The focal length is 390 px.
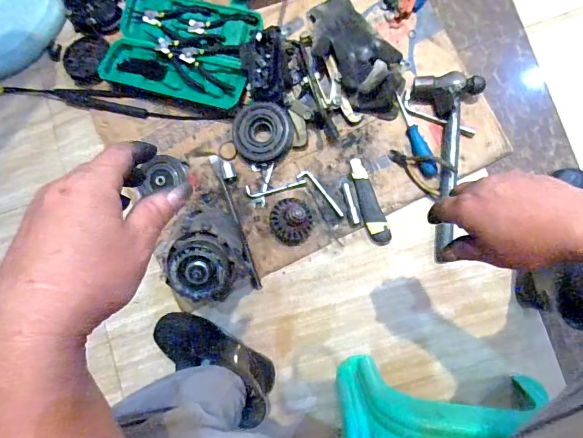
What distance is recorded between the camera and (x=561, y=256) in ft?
0.91

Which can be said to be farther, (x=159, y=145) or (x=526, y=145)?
(x=159, y=145)

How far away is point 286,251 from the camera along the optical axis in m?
0.75

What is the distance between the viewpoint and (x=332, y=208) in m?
0.74

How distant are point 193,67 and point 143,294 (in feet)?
1.48

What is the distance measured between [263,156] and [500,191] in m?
0.49

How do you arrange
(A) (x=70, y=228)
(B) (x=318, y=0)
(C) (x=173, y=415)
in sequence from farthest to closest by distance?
(B) (x=318, y=0)
(C) (x=173, y=415)
(A) (x=70, y=228)

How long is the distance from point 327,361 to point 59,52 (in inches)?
33.39

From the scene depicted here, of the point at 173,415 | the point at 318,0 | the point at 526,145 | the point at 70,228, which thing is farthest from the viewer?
the point at 318,0

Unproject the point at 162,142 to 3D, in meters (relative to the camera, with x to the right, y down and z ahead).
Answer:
(-0.259, -0.152, 0.789)

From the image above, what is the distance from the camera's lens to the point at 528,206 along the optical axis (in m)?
0.29

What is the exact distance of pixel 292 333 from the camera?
74.7 cm

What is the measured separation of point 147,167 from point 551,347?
80.6 cm

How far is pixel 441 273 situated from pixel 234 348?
0.40m

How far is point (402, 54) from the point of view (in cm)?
74.7

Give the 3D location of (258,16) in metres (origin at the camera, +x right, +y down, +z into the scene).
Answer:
(-0.064, -0.397, 0.774)

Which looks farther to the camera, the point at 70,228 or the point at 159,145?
the point at 159,145

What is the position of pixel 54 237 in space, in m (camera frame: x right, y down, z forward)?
(-0.125, 0.010, 0.208)

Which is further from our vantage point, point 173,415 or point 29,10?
point 29,10

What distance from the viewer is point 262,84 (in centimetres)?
71.2

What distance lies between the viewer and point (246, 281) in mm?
764

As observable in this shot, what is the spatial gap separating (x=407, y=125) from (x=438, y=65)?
13.0 centimetres

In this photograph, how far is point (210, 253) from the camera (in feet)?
1.93
